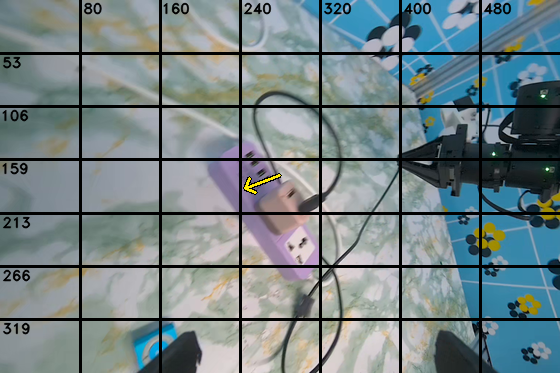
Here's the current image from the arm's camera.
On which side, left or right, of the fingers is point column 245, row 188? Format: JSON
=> {"value": "left"}
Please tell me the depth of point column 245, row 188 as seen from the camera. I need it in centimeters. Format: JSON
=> {"value_cm": 26.7}
